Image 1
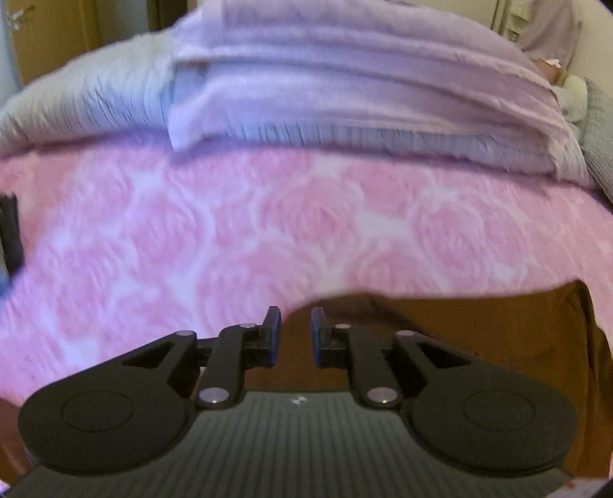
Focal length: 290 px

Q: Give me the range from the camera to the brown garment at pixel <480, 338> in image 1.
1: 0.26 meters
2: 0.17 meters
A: 1
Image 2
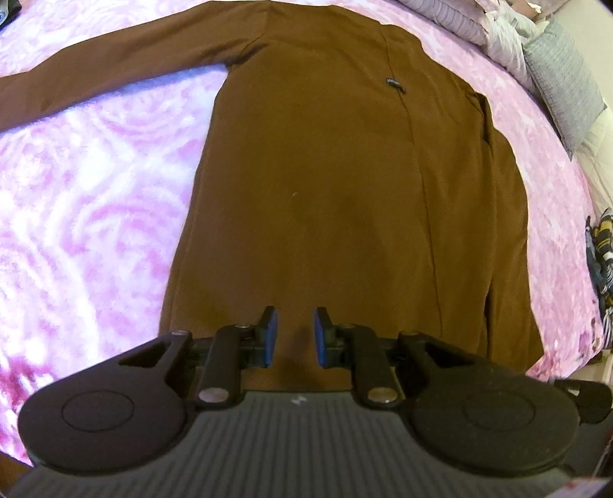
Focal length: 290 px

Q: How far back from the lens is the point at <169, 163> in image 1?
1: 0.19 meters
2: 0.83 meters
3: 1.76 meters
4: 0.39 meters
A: 4
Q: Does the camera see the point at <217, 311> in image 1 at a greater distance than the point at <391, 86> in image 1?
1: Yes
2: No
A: 2
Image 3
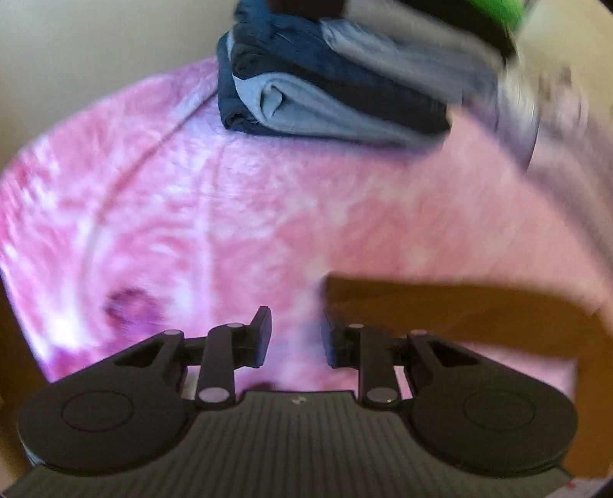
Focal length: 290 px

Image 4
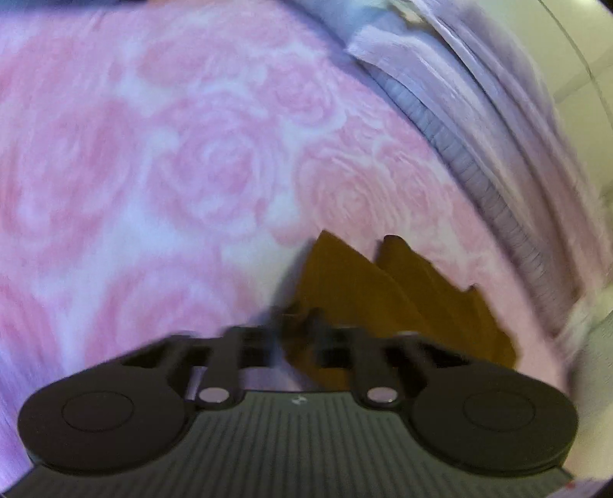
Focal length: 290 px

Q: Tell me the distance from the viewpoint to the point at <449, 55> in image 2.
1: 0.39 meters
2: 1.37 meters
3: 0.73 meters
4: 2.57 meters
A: 1
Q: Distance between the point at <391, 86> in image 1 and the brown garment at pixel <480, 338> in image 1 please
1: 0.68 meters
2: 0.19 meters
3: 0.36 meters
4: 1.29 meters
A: 3
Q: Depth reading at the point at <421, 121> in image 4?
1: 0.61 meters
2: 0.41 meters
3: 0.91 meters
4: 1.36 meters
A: 2
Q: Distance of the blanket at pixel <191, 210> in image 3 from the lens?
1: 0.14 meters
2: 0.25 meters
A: 2
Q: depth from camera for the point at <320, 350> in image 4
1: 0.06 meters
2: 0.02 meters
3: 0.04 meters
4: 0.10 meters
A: 4
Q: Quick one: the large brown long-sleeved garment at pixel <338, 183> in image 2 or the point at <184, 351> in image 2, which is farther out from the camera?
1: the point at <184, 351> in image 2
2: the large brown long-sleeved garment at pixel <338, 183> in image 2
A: 2
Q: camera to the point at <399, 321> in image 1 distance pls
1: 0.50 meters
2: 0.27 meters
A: 2
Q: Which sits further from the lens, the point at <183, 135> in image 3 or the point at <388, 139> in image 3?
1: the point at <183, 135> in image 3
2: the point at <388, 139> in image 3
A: 2
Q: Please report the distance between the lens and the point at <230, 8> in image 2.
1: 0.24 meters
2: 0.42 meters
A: 1
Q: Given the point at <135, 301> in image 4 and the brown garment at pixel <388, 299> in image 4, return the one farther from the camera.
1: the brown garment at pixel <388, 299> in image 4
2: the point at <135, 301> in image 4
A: 1
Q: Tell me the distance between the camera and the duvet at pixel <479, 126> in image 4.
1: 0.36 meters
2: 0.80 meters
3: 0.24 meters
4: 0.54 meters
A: 1
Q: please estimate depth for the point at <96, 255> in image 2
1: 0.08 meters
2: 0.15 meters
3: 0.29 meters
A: 2
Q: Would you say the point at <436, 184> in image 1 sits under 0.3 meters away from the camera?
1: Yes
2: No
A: 2
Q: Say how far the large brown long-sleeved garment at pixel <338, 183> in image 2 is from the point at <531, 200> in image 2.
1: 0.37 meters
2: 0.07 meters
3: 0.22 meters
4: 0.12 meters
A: 1
